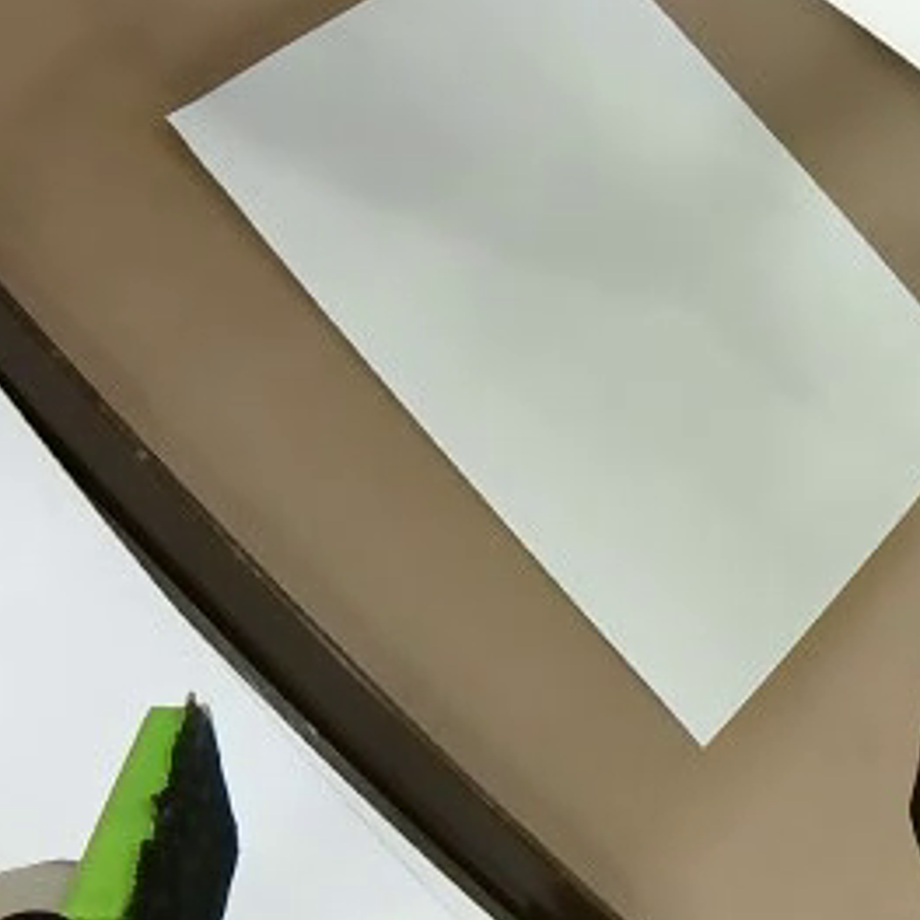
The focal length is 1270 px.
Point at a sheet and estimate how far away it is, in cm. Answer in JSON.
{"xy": [522, 194], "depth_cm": 48.1}
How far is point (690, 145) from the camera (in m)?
0.517
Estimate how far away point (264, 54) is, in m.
0.461
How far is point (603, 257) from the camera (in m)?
0.484
